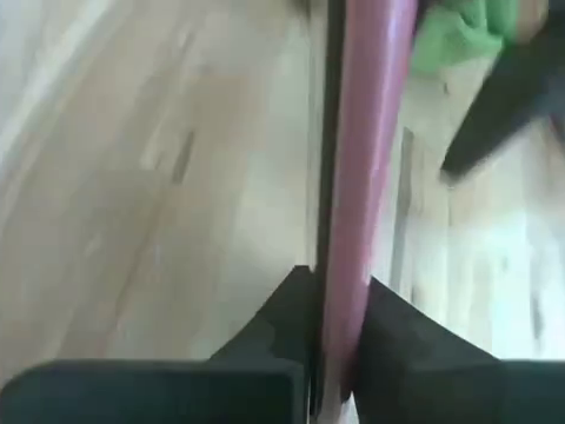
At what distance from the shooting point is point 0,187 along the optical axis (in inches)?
5.26

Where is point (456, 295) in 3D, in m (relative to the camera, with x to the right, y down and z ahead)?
(0.102, 0.049, 0.222)

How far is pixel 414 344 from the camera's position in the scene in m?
0.061

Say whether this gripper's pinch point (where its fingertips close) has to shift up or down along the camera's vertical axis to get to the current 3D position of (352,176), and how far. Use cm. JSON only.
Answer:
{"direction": "up", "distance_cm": 2.5}

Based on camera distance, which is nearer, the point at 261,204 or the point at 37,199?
the point at 37,199

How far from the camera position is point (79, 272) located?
13.6 cm

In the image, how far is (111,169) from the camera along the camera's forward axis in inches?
6.04

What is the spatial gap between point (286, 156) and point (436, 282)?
113mm

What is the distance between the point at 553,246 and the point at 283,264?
23.8 cm

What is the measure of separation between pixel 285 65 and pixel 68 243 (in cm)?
14.6

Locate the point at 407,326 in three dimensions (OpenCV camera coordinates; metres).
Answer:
(0.022, 0.021, 0.068)

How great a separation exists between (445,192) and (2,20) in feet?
0.809

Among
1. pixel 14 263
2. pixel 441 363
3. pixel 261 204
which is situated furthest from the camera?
pixel 261 204

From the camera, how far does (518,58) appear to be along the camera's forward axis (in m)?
0.153

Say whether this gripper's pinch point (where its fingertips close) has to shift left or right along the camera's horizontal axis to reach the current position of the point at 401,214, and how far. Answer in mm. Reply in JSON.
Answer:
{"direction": "right", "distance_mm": 58}

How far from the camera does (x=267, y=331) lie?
0.216 ft

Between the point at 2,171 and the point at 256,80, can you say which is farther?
the point at 256,80

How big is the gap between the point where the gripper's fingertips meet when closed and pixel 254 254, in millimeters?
66

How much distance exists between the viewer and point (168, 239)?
15.5 cm

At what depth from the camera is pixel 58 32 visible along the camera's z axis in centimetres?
16.1

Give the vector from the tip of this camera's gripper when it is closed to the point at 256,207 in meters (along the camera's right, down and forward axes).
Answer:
(-0.024, -0.021, 0.070)

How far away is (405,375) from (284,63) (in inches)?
7.71

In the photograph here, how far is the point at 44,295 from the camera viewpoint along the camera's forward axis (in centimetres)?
12.9

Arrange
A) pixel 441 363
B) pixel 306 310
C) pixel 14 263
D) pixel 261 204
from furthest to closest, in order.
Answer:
pixel 261 204
pixel 14 263
pixel 306 310
pixel 441 363

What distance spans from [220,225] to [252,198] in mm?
22

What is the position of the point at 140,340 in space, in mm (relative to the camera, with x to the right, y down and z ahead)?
(-52, 47, 138)

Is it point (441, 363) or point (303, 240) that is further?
point (303, 240)
